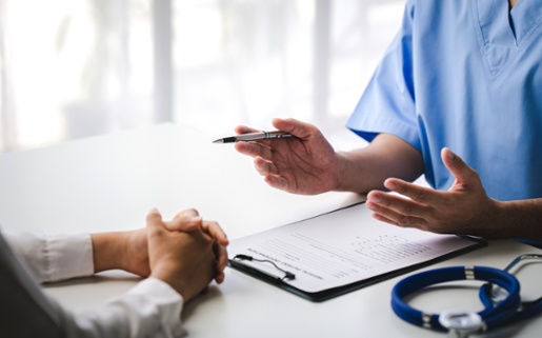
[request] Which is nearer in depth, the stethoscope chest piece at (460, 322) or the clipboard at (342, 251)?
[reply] The stethoscope chest piece.
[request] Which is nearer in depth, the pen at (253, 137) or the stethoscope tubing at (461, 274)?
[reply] The stethoscope tubing.
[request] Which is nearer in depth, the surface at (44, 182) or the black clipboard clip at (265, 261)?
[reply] The black clipboard clip at (265, 261).
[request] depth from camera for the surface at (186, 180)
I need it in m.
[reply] Approx. 1.948 m.
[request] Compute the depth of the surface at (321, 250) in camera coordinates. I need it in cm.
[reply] Approx. 161.2 cm.
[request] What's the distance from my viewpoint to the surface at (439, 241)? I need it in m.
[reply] Approx. 1.650 m.
